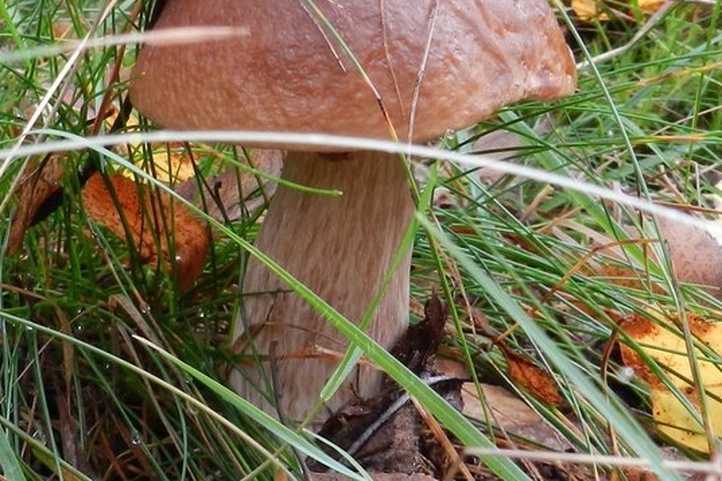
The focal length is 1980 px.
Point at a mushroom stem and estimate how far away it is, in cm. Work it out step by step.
Location: (332, 267)
Endpoints: (275, 410), (368, 152)
Size in pixels = √((368 − 275)² + (410 − 152)²) = 274 px
Real size ≈ 4.8 cm
Distance = focal length × real size ÷ size in pixels = 1980 × 4.8 ÷ 274 = 34.7 cm
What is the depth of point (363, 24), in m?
0.30
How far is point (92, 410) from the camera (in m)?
0.35
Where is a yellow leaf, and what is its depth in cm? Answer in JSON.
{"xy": [707, 376], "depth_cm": 36.5}
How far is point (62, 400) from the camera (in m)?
0.34
